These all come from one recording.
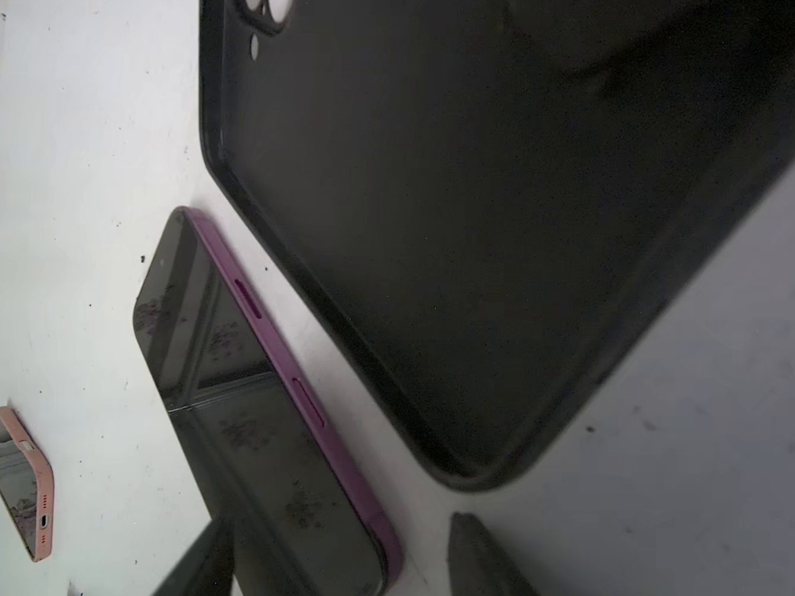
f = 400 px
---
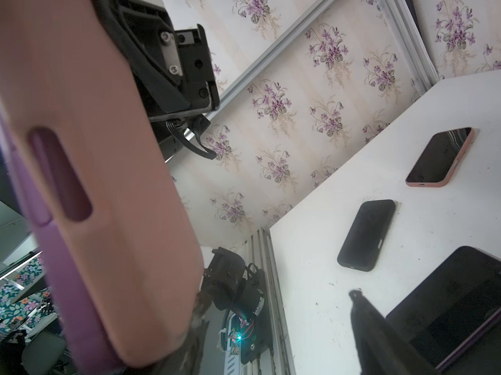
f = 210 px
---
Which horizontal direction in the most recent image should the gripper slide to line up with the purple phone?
right

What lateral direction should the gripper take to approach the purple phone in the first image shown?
left

